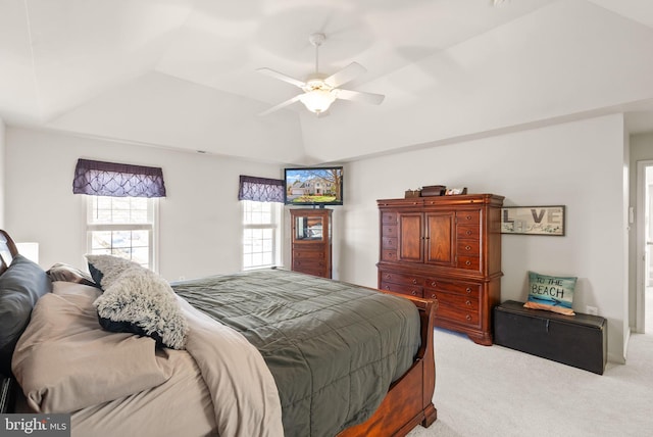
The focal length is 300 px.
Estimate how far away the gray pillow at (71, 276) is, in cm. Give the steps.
Opposite edges: (46, 272), (92, 278)
Physical span ≈ 27.0 cm
Apparent span = √((92 − 46)² + (278 − 272)²) = 46 px
Distance from the camera = focal length × physical span / apparent span = 300 × 27.0 / 46 = 176.1 cm
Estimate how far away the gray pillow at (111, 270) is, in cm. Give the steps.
Opposite edges: (87, 266), (141, 266)
Physical span ≈ 29.3 cm
Apparent span = 141 − 87 = 54 px
Distance from the camera = focal length × physical span / apparent span = 300 × 29.3 / 54 = 162.8 cm
